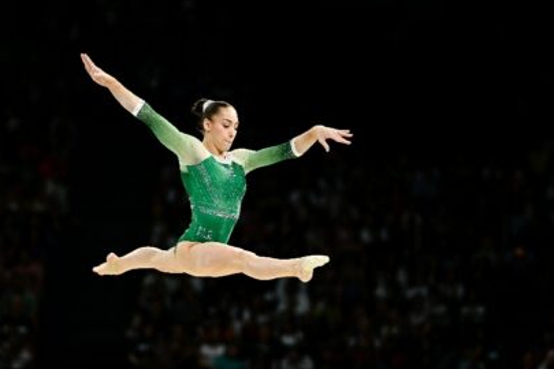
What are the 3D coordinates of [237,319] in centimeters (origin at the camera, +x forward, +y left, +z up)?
(3663, 49, -168)

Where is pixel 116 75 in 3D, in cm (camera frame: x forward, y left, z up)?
(3195, 174, 118)

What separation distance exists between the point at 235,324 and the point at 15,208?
4696 mm

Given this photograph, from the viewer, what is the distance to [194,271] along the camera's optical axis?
16990 millimetres

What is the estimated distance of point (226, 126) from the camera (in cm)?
1718

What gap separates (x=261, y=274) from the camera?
647 inches

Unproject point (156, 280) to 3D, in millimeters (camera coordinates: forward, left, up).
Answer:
(37906, 1551, -1243)

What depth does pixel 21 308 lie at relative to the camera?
119 feet

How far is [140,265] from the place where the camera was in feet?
57.0

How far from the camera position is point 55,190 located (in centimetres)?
4099

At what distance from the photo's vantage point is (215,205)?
17.1 metres

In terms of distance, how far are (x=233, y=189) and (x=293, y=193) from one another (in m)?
24.2

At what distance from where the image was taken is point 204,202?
17.1 metres

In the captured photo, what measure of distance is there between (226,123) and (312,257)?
1229 mm

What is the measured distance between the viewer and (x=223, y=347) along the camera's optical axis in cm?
3525
